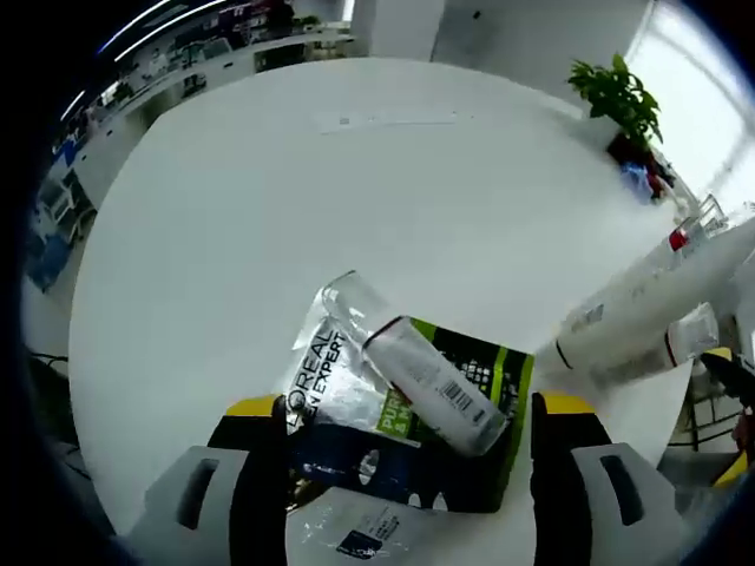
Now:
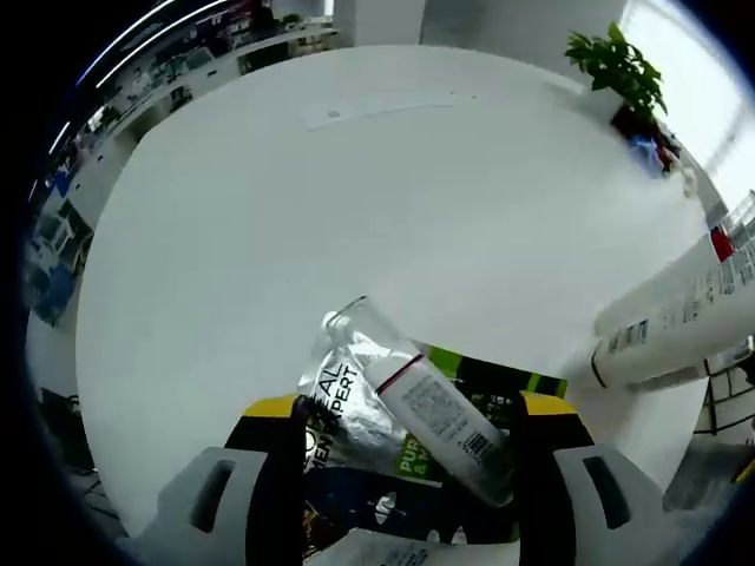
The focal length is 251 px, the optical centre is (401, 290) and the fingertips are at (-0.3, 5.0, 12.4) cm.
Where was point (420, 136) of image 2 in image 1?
[422, 148]
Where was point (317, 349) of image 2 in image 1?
[312, 318]
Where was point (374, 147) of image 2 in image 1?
[379, 155]
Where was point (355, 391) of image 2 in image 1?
[343, 354]
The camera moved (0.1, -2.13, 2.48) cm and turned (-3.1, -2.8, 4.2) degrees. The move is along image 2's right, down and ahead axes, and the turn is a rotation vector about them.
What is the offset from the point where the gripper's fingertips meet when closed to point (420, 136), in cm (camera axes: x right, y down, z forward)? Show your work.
Same point in image 1: (422, 148)
Lens distortion: too large to triangulate
Estimated depth ~ 22.9 cm
Right of the camera ~ 2.0 cm
Down from the camera ~ -16.4 cm
Offset = (right, down, depth) - fingertips = (2.0, -16.4, 22.9) - (-0.3, 5.0, 12.4) = (2.3, -21.4, 10.5) cm
Between the fingers? no
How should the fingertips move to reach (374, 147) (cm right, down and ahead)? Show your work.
Same point in image 1: (379, 155)
Lens distortion: too large to triangulate
Estimated depth ~ 21.3 cm
Right of the camera ~ -2.6 cm
Down from the camera ~ -13.8 cm
Offset = (right, down, depth) - fingertips = (-2.6, -13.8, 21.3) - (-0.3, 5.0, 12.4) = (-2.3, -18.8, 8.9) cm
Between the fingers? no
